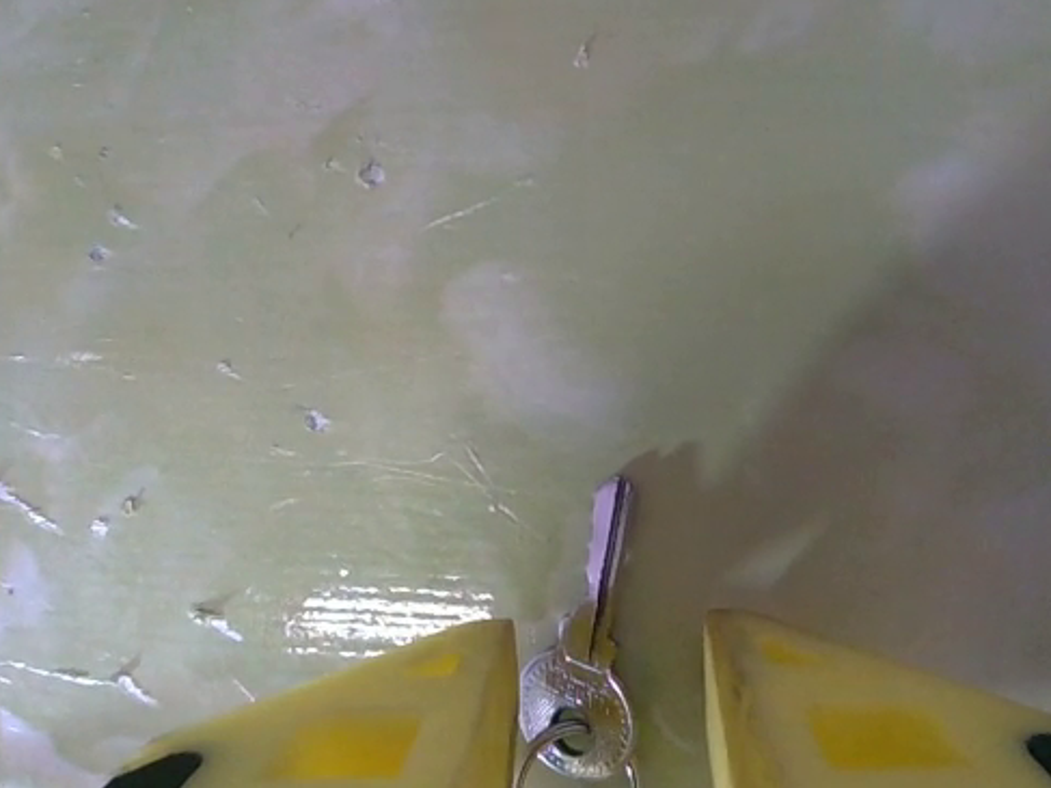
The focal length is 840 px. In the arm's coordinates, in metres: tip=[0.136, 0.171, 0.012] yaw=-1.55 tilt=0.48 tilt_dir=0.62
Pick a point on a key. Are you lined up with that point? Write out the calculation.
Key: pixel (594, 612)
Going straight down, the gripper lands at: (622, 640)
Offset right in the image ~ -0.004 m
Offset up in the image ~ 0.003 m
Image right, in the arm's axes = (cos(yaw), sin(yaw)) = (cos(-1.55), sin(-1.55)) = (0.021, -1.000)
Image up, in the arm's axes = (-sin(yaw), cos(yaw)) = (1.000, 0.021)
Move = offset right * image right + offset up * image up = -0.004 * (0.021, -1.000) + 0.003 * (1.000, 0.021) = (0.003, 0.004) m
Goal = tip + move = (0.136, 0.171) + (0.003, 0.004) = (0.139, 0.175) m
Length of the move = sqrt(0.003**2 + 0.004**2) = 0.005 m
Lined up (within 0.02 m)? 0.005 < 0.02, so yes
